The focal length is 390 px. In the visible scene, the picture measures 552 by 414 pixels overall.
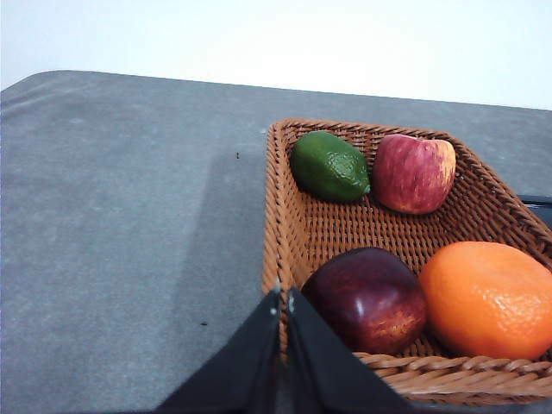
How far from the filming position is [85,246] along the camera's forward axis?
310 mm

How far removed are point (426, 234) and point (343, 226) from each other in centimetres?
7.4

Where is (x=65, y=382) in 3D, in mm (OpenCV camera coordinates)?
(-122, 97, 215)

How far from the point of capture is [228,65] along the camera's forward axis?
674 mm

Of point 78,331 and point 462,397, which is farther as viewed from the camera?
point 78,331

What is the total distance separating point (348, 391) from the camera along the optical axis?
0.241ft

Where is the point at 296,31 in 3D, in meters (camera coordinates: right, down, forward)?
(0.015, -0.288, 0.647)

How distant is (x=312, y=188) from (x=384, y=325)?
0.189m

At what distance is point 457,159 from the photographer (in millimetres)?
381

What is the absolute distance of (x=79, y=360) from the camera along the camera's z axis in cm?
22.8

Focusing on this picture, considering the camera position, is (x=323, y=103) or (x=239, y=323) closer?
(x=239, y=323)

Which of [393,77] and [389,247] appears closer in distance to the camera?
[389,247]

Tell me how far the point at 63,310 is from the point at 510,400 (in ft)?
0.886

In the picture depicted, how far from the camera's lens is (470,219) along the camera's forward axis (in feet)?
1.099

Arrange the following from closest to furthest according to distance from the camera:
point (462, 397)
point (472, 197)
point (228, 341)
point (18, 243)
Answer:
1. point (228, 341)
2. point (462, 397)
3. point (18, 243)
4. point (472, 197)

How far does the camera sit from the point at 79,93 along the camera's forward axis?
1.932 feet

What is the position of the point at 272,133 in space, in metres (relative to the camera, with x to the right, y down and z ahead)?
(-0.014, -0.069, 0.369)

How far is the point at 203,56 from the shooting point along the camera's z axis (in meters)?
0.664

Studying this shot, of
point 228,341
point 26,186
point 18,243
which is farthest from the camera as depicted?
point 26,186

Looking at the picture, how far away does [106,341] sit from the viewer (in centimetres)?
24.0

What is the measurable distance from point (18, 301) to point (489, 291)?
0.947ft

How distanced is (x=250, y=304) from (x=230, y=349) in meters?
0.192

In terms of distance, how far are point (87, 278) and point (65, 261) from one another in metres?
0.027
